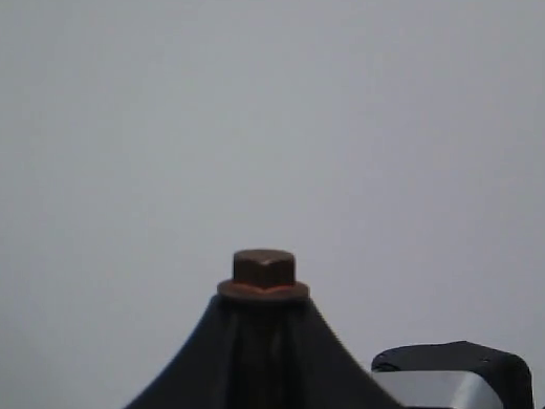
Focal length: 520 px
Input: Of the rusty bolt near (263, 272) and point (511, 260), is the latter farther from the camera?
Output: yes
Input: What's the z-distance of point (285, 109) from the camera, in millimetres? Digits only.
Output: 593
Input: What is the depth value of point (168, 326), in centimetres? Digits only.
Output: 66.6
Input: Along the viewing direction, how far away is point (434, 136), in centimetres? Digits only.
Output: 56.5
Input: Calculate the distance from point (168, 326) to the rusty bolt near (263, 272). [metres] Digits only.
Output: 0.592
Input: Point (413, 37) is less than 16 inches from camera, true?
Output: no
